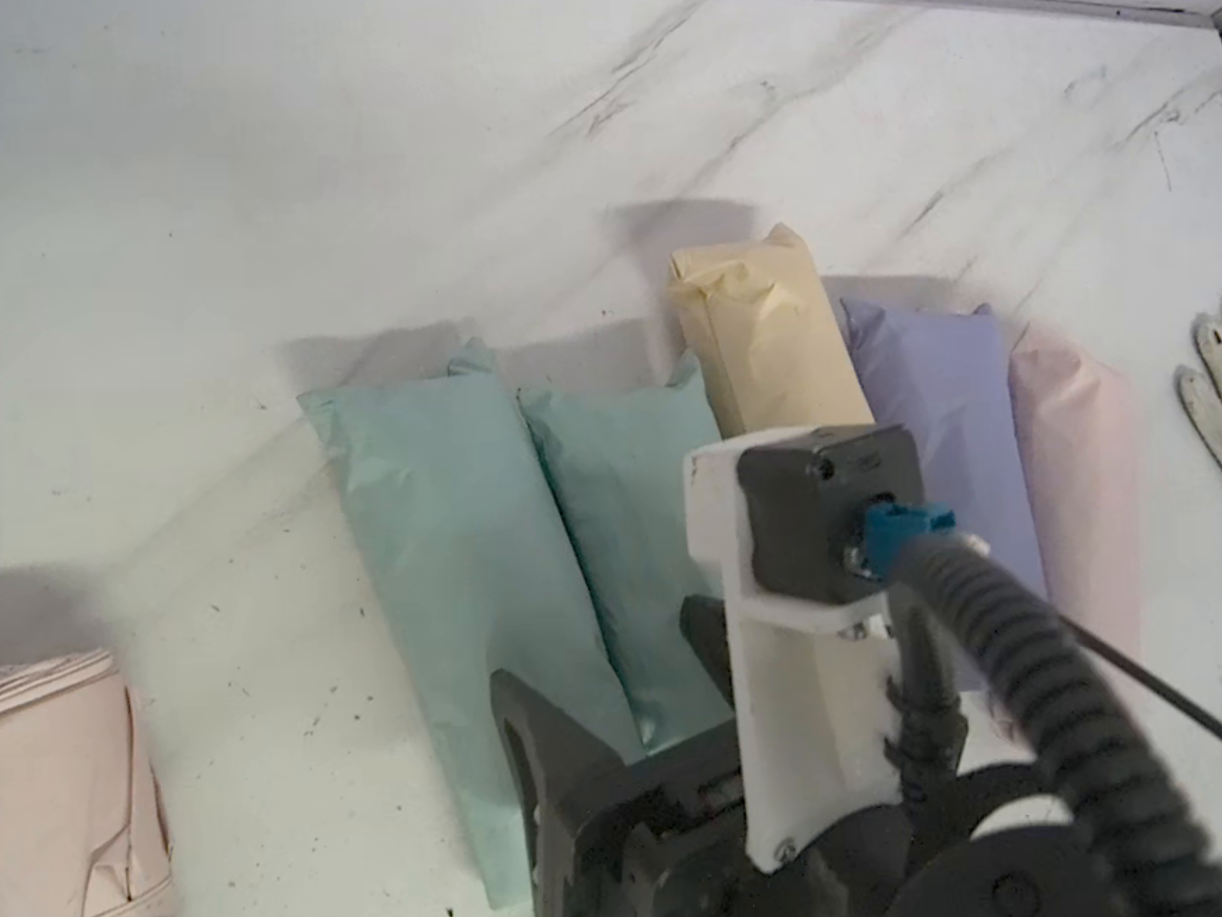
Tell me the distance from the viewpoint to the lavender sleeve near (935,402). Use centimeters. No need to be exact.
42

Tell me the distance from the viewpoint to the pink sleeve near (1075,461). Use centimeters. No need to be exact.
43

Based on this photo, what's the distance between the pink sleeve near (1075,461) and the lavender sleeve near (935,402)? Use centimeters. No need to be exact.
7

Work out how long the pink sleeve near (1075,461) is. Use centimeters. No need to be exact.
13

